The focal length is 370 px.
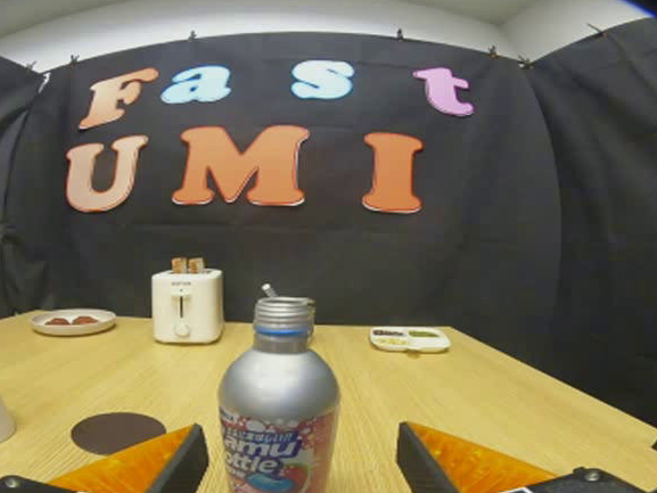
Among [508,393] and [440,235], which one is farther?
[440,235]

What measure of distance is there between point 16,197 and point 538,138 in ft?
5.127

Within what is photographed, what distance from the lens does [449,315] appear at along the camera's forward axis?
38.32 inches

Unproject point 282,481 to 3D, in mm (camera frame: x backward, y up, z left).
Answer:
(-158, -140, 21)

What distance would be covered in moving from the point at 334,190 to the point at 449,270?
39.4 centimetres

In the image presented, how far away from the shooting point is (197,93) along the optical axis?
980 millimetres

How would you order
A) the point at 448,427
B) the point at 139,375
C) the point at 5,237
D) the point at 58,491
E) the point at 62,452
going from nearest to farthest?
the point at 58,491 < the point at 62,452 < the point at 448,427 < the point at 139,375 < the point at 5,237

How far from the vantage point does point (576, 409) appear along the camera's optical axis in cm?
35.0

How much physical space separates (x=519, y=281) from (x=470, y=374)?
0.543m

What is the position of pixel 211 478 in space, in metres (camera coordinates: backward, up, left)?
(-0.227, -0.206, 0.089)

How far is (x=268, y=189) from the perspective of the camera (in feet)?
3.195

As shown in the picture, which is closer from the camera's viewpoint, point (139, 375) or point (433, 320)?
point (139, 375)

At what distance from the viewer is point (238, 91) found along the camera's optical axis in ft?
3.237

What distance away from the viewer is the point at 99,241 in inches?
36.83

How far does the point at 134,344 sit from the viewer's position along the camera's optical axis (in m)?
0.634

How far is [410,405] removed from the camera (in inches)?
15.88

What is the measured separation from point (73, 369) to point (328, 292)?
0.660 metres

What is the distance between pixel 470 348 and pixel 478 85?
913 mm

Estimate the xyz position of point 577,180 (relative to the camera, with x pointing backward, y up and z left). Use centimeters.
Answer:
(-88.8, 25.0, -71.8)

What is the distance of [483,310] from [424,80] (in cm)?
79.3

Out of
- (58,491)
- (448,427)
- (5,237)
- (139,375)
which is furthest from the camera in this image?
(5,237)

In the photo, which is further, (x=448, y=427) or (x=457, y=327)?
(x=457, y=327)

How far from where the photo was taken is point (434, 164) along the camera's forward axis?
0.997 meters
